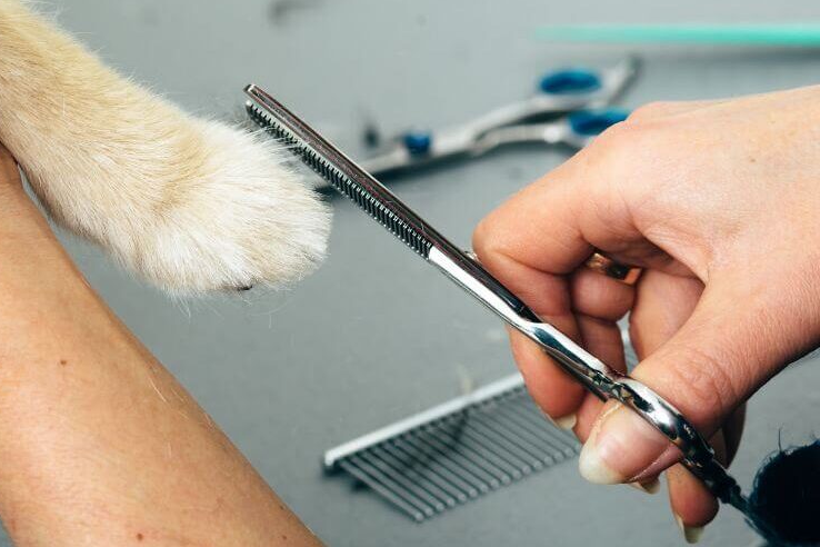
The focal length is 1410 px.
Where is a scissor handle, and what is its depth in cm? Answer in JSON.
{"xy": [599, 375], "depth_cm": 35.4}
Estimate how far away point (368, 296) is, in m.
0.50
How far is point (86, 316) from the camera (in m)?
0.36
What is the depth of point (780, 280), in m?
0.34
